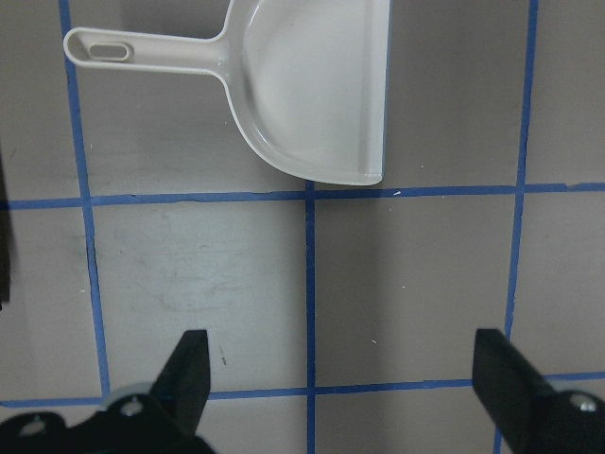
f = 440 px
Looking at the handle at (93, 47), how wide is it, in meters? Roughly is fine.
Around 0.03m.
